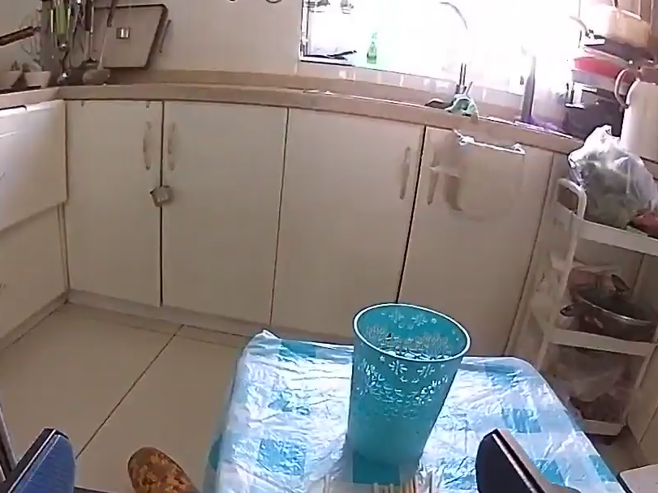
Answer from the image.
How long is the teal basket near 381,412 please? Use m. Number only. 0.194
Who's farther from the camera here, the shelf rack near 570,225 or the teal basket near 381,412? shelf rack
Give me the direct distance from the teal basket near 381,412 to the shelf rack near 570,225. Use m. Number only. 0.833
